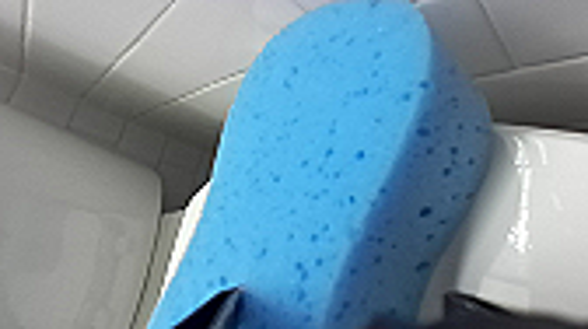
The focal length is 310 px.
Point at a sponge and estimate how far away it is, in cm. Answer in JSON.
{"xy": [351, 166], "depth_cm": 9.6}
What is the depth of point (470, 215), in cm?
11.9
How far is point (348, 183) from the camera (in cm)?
9.4
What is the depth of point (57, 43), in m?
0.350
